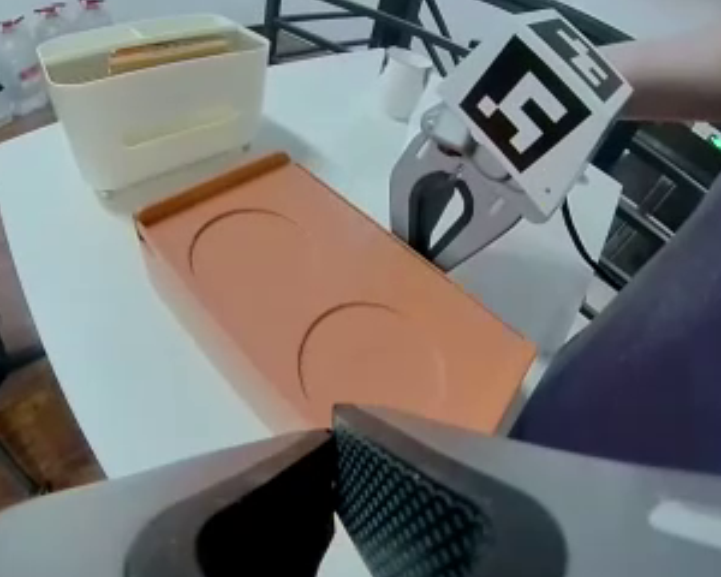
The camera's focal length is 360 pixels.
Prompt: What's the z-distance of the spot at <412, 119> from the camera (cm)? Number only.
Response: 53.5

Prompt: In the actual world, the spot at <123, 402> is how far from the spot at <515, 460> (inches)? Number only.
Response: 9.3

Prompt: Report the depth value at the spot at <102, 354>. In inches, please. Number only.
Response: 8.8

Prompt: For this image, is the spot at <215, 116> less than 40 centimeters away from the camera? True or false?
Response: True

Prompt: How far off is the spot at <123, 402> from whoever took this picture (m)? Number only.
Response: 0.212

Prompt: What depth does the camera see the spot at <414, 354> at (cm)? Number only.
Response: 21.0

